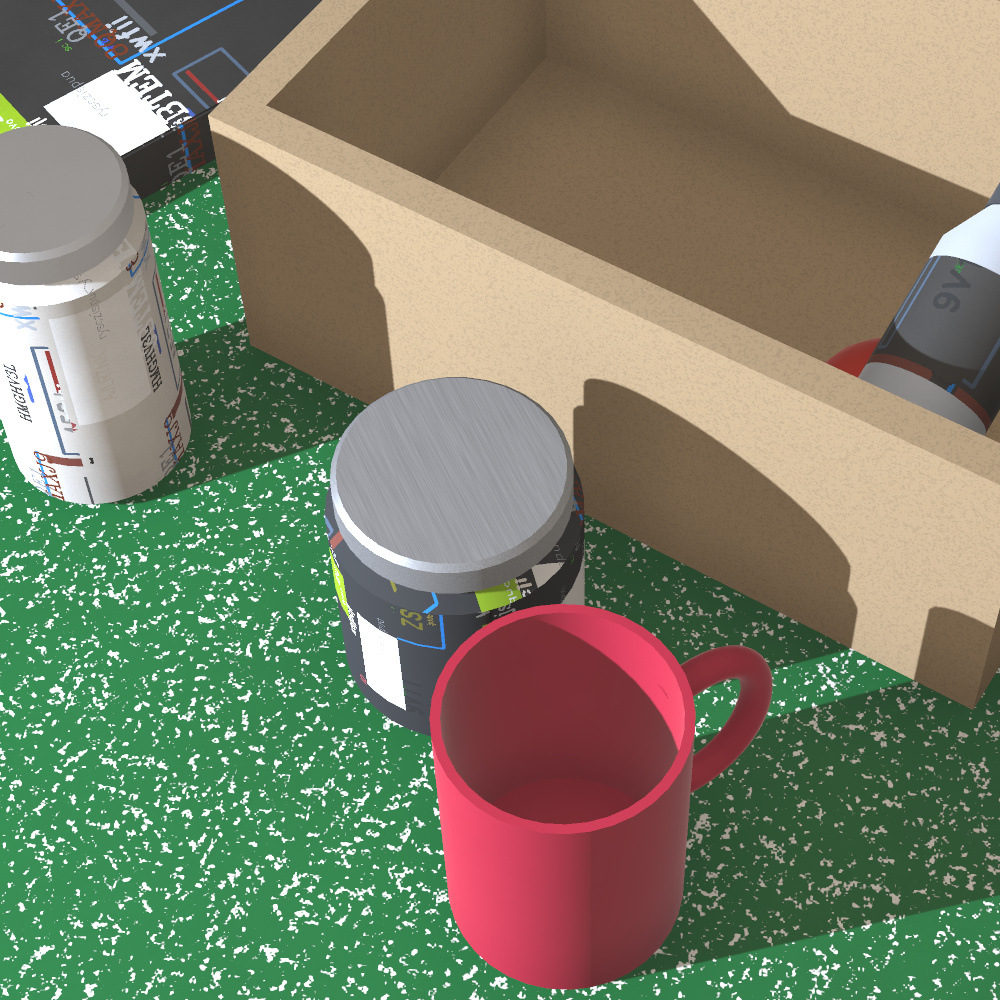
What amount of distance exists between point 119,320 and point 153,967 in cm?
20.8

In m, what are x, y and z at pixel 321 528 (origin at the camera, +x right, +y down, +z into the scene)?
(-0.063, 0.010, 0.822)

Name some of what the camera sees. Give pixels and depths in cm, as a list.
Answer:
- jar [83, 323]: 74.8 cm

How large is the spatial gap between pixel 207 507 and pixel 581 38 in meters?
0.256

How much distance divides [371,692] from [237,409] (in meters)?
0.143

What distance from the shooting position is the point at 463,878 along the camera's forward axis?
689 mm

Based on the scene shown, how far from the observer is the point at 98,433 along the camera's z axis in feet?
2.600

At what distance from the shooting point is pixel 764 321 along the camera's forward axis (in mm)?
867

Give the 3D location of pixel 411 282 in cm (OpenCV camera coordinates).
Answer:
(-3.0, -7.3, 77.8)

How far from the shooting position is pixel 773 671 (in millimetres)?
781

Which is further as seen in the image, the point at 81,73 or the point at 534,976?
the point at 81,73

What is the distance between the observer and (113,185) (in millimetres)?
739

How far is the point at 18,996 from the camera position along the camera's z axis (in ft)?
2.365

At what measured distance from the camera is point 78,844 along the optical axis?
75.1cm

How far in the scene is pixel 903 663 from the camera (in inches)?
30.46

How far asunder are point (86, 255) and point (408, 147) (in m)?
0.188

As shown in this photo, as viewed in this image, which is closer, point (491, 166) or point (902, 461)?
point (902, 461)
